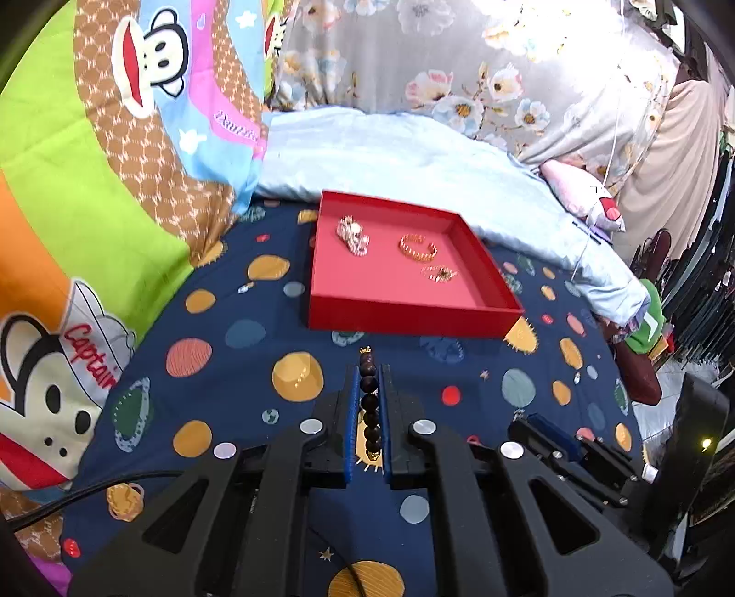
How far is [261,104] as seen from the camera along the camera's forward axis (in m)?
0.550

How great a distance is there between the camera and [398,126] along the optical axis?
96.0 cm

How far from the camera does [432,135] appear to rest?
966 mm

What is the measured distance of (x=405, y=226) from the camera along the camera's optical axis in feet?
1.534

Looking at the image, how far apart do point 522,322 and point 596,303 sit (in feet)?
1.352

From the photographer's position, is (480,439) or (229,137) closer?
(480,439)

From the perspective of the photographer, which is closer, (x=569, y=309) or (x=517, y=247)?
(x=569, y=309)

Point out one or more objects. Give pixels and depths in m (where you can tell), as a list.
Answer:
- colourful monkey-print quilt [92,138]
- dark bead bracelet [370,404]
- light blue blanket [414,156]: 0.714 m
- red tray [404,317]: 0.276 m

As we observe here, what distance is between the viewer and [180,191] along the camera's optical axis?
12.26 inches

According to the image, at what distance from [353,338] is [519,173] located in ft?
3.752

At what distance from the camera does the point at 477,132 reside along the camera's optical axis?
1025mm

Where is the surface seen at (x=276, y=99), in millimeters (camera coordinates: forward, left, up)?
(919, 382, 830)

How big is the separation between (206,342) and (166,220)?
16.9cm

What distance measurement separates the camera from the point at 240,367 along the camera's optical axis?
229mm

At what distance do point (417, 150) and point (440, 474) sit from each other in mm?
890

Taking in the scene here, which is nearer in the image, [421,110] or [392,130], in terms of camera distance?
[392,130]

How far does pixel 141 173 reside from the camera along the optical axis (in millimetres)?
234

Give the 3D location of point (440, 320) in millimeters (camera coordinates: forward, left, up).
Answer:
(285, -74, -22)
